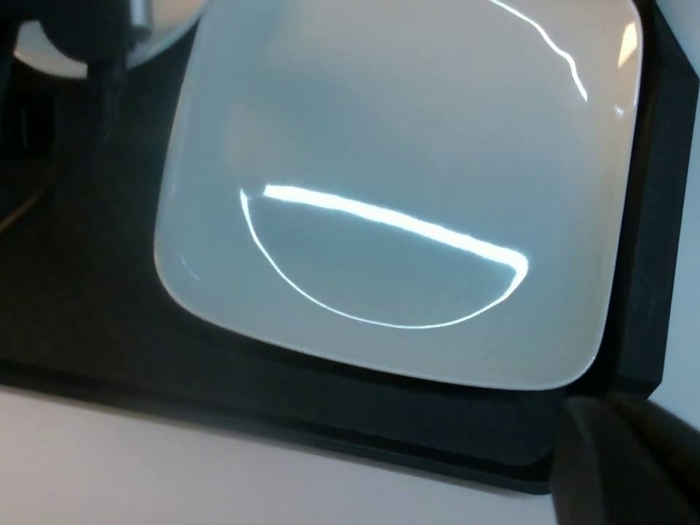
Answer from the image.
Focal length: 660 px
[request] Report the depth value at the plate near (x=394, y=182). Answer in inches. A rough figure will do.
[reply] 14in
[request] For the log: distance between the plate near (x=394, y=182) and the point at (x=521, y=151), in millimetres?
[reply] 76mm
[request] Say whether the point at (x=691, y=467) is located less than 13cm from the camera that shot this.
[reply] Yep
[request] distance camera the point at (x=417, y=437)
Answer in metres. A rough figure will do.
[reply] 0.34m
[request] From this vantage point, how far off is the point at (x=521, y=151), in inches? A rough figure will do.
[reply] 15in
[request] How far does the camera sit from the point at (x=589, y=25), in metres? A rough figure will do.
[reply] 0.38m
